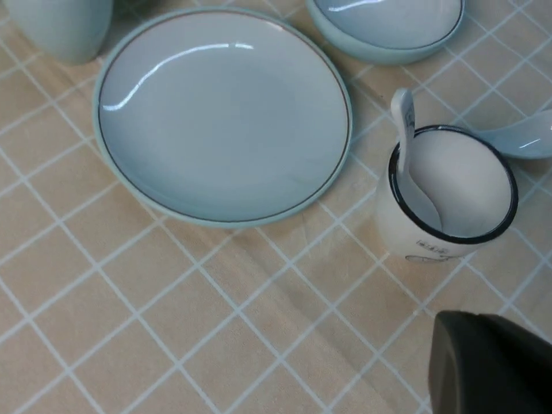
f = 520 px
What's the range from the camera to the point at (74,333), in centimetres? About 30.7 cm.
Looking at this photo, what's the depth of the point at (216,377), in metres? About 0.307 m.
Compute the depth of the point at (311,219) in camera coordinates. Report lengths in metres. About 0.361 m.
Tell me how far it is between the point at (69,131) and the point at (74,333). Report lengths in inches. About 5.5 in.
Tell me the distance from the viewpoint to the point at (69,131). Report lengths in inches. About 14.3 in.
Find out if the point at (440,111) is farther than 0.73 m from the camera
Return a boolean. False
